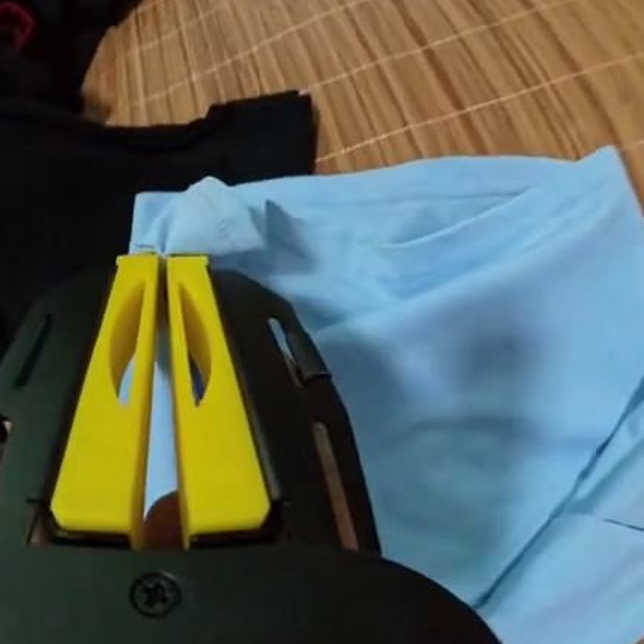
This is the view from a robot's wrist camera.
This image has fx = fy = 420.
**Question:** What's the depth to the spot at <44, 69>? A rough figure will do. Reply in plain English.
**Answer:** It's about 265 mm away.

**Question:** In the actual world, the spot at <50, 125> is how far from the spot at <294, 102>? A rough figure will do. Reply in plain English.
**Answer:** Roughly 202 mm in a straight line.

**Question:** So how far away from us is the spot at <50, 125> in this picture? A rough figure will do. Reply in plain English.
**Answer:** 262 mm or so.

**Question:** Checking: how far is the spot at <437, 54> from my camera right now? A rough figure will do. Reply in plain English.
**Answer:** It's about 282 mm away.

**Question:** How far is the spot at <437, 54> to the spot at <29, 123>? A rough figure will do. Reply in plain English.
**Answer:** Somewhere around 332 mm.

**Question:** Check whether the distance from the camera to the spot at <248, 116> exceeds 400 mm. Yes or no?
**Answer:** No

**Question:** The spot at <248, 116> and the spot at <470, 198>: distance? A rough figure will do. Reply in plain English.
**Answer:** Just about 171 mm.

